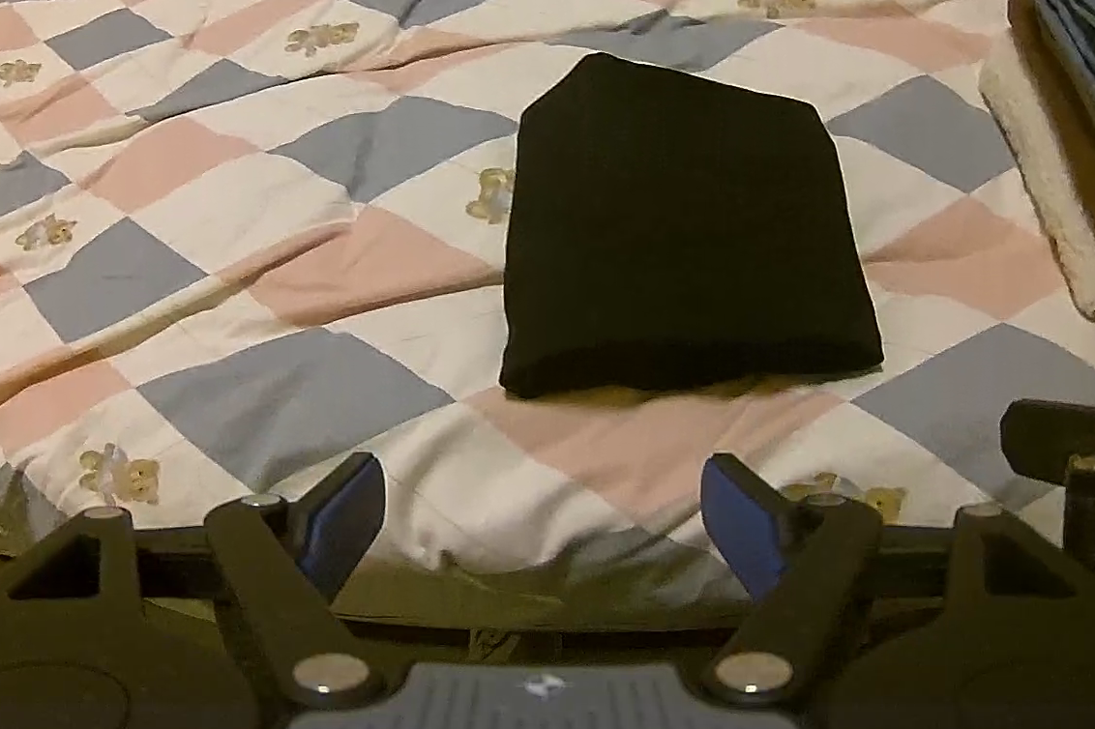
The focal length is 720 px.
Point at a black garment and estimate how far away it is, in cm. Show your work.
Position in the image: (689, 231)
Endpoints: (508, 228), (848, 216)
Apparent span = √((848 - 508)² + (228 - 216)²) = 340 px
Real span ≈ 23.5 cm
Distance = focal length × real span / apparent span = 720 × 23.5 / 340 = 49.8 cm
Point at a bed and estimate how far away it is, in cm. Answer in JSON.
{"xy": [170, 82], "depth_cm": 71.4}
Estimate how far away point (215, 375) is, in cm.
46.0
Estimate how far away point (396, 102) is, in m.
0.625
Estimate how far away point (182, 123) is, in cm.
65.1
